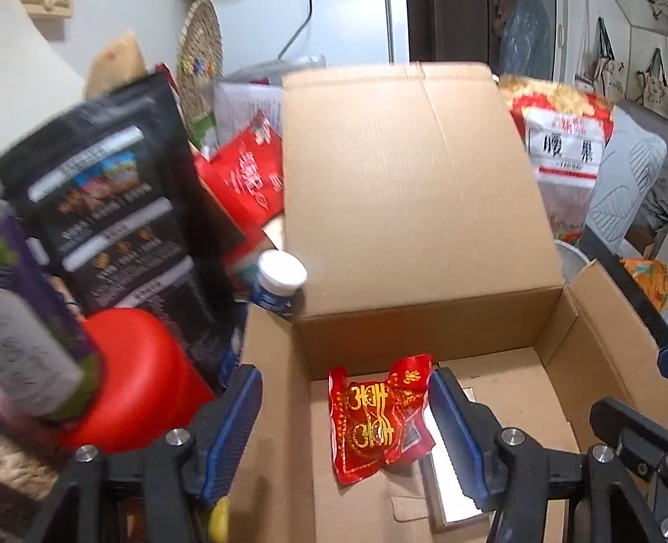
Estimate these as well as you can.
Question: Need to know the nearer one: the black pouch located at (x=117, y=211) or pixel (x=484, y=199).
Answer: The black pouch located at (x=117, y=211).

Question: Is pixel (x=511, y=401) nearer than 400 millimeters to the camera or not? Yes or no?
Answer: Yes.

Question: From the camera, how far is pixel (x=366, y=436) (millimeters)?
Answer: 222 millimeters.

